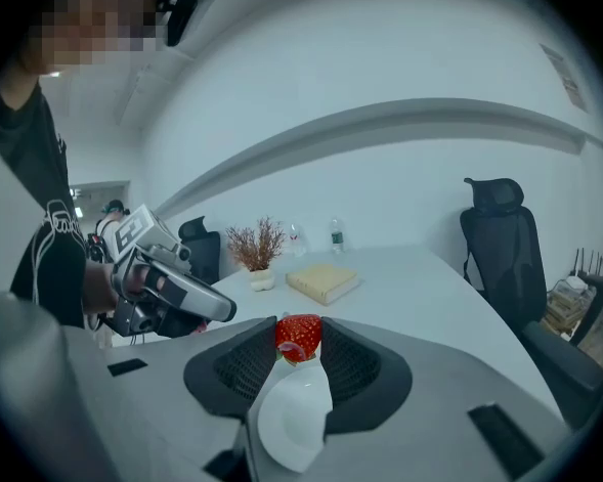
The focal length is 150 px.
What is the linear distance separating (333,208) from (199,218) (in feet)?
3.396

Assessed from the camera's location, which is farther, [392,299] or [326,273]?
[326,273]

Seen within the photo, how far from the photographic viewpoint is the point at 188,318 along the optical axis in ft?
0.483

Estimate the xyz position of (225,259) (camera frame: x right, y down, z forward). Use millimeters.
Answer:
(-690, 165, 1319)

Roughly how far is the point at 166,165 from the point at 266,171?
1332mm

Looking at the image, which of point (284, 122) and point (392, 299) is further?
point (284, 122)

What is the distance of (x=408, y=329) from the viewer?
24.5cm

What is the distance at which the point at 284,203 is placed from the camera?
98.2 centimetres

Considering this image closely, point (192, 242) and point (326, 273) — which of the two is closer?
point (326, 273)

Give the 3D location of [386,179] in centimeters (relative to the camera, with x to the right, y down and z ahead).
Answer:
(44.8, -32.7, 73.3)

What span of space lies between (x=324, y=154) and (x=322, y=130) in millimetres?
136

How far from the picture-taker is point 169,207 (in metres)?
1.568

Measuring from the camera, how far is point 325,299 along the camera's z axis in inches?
15.54

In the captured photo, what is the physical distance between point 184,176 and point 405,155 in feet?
5.478

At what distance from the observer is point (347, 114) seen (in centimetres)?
62.6

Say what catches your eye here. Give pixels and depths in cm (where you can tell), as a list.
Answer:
- small white plate [292,417]
- red strawberry [298,336]: 9.6 cm

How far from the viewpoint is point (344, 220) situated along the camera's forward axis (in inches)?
34.06

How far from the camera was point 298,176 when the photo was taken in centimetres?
90.9
